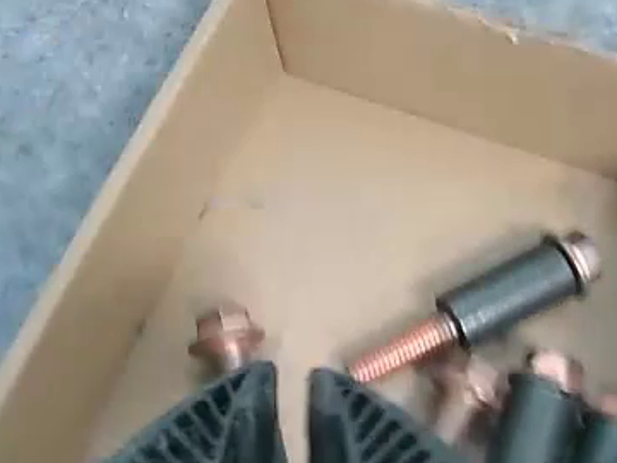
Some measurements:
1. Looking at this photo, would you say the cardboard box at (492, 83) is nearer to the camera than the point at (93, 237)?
no
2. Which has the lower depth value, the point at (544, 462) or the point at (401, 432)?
the point at (401, 432)
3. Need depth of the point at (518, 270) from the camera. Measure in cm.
around 20.2 centimeters
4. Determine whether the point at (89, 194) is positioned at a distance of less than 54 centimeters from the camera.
yes
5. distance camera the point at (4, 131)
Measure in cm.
around 25.5 centimeters
